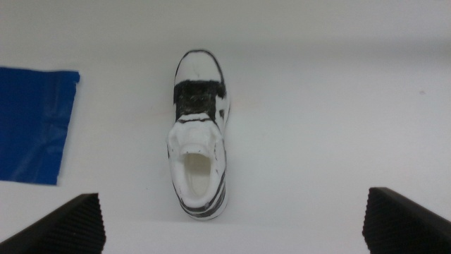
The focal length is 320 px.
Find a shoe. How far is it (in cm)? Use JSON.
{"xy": [199, 134], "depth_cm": 25.8}
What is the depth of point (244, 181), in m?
0.316
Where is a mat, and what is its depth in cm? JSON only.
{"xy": [32, 123], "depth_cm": 35.2}
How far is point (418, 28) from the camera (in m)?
0.346
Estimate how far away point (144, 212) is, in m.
0.315
